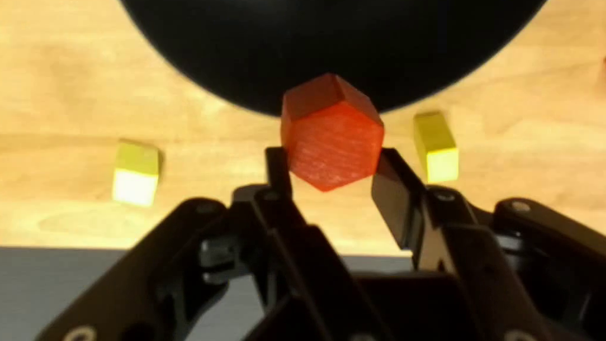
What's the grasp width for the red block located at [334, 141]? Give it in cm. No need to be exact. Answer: about 4cm
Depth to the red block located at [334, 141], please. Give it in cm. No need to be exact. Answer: about 16cm
